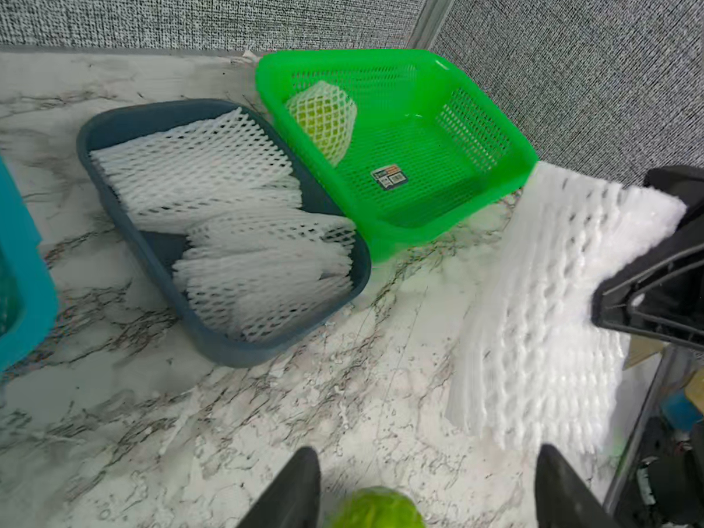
What's the camera depth reading for pixel (231,196)?
[a] 35.0 centimeters [b] 17.1 centimeters [c] 8.4 centimeters [d] 4.1 centimeters
a
Which lies at the greater depth: pixel (21,477) or pixel (360,458)?
[a] pixel (21,477) [b] pixel (360,458)
b
Find the distance between pixel (49,49) and the camera.
[a] 67.9 centimeters [b] 47.3 centimeters
b
By what amount is pixel (581,115) deeper than pixel (274,259)?
[a] 58.2 centimeters [b] 27.6 centimeters [c] 40.1 centimeters
b
Checking: how far is pixel (231,196) from pixel (581,115)?
[a] 31.9 centimeters [b] 59.4 centimeters
b
What's the depth to pixel (112,482)?
[a] 15.0 centimeters [b] 28.9 centimeters
b
